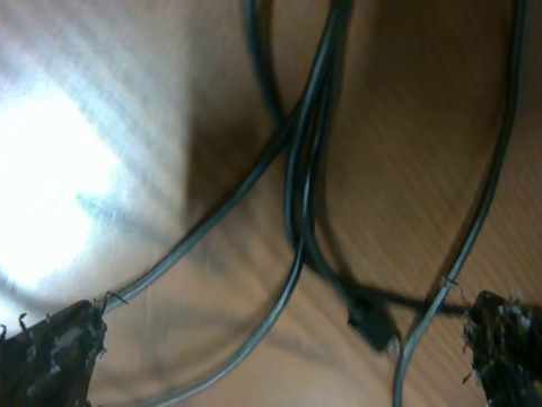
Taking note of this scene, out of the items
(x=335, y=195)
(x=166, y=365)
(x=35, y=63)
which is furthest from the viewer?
(x=166, y=365)

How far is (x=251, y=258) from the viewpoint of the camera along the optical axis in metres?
0.157

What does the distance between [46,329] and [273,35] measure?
0.108 m

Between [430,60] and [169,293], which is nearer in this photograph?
[430,60]

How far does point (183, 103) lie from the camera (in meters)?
0.129

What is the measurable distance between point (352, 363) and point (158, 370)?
97mm

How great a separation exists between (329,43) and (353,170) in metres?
0.049

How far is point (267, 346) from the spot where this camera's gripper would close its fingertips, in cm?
8.8

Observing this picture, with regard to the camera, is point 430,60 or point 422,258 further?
point 422,258

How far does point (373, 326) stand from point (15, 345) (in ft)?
0.497

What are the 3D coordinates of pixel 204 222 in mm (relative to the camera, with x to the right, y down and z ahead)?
(-26, 7, 147)

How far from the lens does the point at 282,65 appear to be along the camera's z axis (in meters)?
0.129

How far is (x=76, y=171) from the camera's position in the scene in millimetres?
133

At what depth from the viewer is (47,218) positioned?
0.137 meters

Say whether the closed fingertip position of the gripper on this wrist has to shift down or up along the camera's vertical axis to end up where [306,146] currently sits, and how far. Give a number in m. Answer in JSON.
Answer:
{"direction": "up", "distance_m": 0.056}

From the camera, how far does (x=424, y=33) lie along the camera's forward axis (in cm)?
13.2

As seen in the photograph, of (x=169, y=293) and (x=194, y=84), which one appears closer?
(x=194, y=84)

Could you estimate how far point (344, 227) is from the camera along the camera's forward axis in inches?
6.21

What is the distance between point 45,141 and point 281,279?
0.348 feet

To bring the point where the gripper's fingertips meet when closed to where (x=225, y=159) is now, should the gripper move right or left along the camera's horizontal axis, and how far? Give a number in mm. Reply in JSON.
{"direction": "left", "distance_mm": 18}

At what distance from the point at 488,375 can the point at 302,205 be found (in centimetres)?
8.5

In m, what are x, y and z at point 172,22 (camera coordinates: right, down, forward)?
(-0.032, -0.059, 0.119)

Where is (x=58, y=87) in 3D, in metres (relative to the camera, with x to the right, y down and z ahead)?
(-0.071, -0.038, 0.122)

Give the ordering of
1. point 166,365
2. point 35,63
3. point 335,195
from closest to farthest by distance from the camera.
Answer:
point 35,63
point 335,195
point 166,365

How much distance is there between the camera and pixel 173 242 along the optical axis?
148 millimetres

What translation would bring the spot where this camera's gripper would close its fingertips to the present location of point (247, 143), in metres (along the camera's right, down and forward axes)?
(-0.010, -0.057, 0.043)

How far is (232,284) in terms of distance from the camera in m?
0.160
